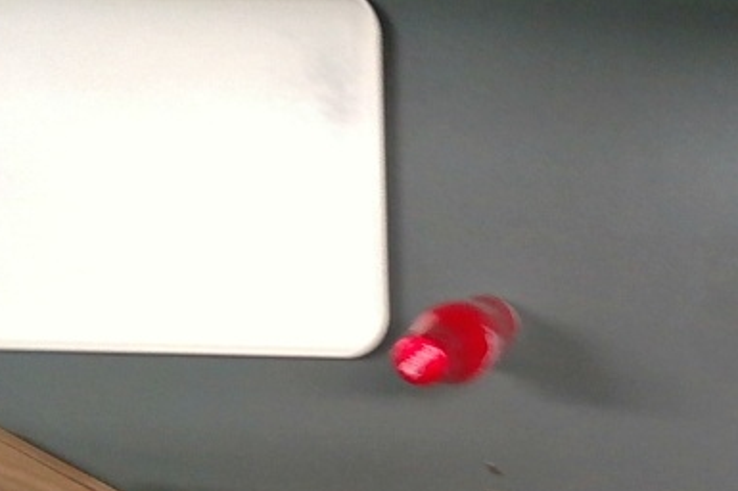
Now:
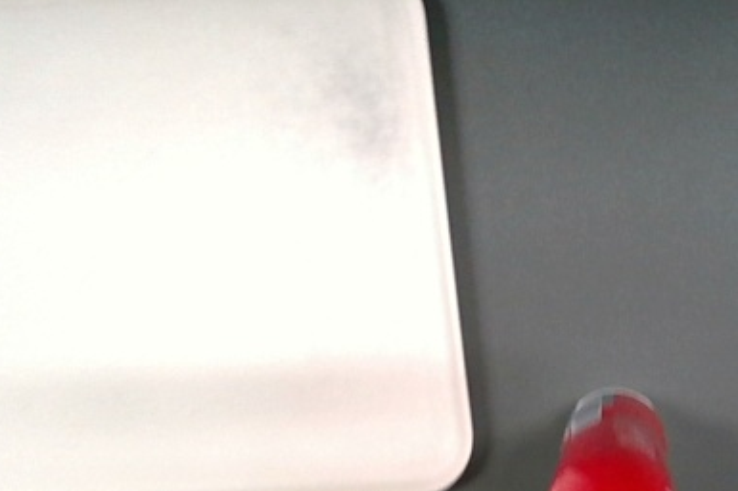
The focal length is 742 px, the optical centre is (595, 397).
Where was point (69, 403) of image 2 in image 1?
[110, 272]
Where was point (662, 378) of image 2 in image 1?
[521, 290]
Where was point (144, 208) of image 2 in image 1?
[181, 141]
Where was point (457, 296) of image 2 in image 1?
[386, 220]
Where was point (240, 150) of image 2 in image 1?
[250, 109]
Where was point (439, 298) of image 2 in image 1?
[374, 220]
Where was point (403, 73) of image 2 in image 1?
[363, 69]
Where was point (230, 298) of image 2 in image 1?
[232, 207]
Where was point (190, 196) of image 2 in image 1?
[213, 136]
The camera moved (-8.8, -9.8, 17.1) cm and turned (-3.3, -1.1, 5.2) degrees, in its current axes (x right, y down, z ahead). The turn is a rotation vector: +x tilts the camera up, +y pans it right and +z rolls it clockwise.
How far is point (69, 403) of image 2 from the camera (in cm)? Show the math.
Same point in image 1: (110, 272)
Lens distortion: small
Without the rotation = (110, 272) rotated by (3.3, 1.1, -5.2) degrees = (114, 273)
Disparity in y = 273 - 403 = -130 px
Pixels from centre = 273 - 397 = -124 px
Depth = (focal length × move down - pixels from centre × move ahead) / disparity = (742 × (-9.8) - (-124) × 17.1) / (-130) = (-7271.6 - (-2120.4)) / (-130) = -5151.2 / (-130) = 39.6 cm
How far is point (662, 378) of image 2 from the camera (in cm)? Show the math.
Same point in image 1: (521, 290)
Lens distortion: small
Without the rotation = (521, 290) rotated by (3.3, 1.1, -5.2) degrees = (523, 253)
Disparity in x = 523 - 662 = -139 px
Pixels from centre = 523 - 595 = -72 px
Depth = (focal length × move right - pixels from centre × move ahead) / disparity = (742 × (-8.8) - (-72) × 17.1) / (-139) = (-6529.6 - (-1231.2)) / (-139) = -5298.4 / (-139) = 38.1 cm
